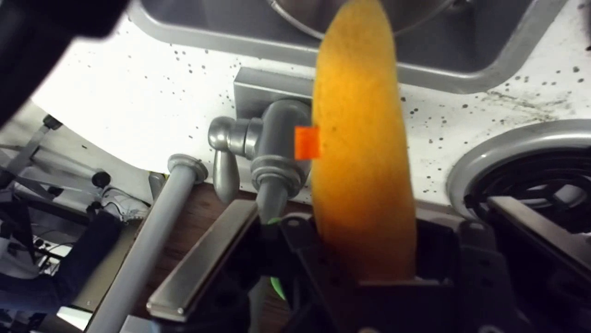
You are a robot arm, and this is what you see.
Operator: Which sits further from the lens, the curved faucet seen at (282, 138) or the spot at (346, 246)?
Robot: the curved faucet seen at (282, 138)
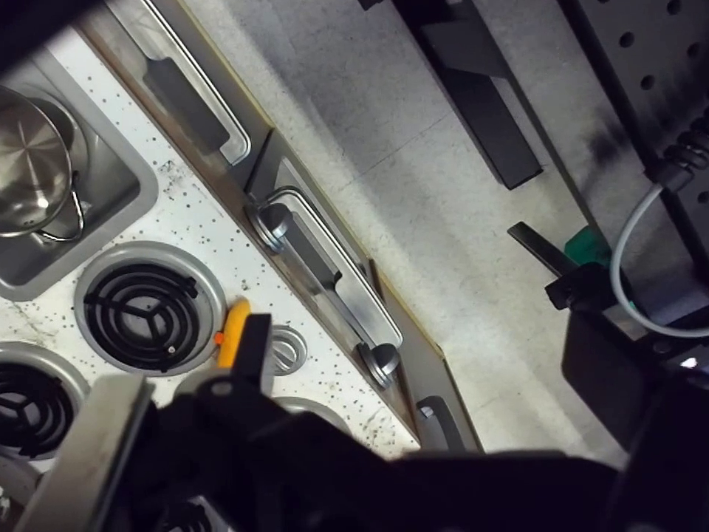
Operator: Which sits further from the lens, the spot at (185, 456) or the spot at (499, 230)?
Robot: the spot at (499, 230)
